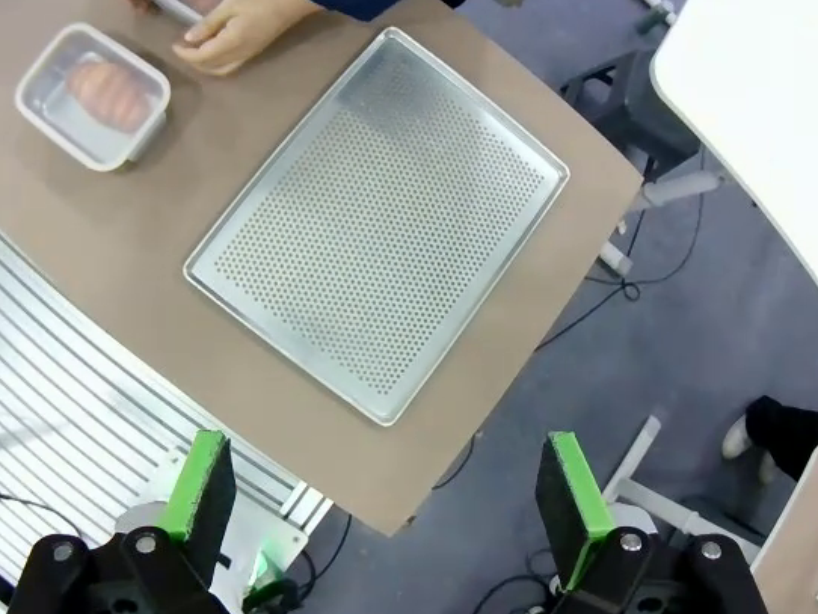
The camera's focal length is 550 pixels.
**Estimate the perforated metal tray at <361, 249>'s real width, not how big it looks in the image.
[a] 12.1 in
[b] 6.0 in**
a

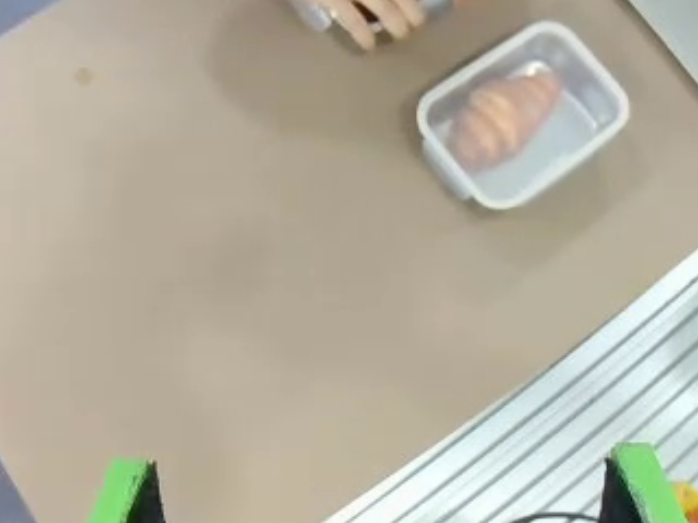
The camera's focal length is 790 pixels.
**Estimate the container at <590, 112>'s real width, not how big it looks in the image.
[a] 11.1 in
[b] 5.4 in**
b

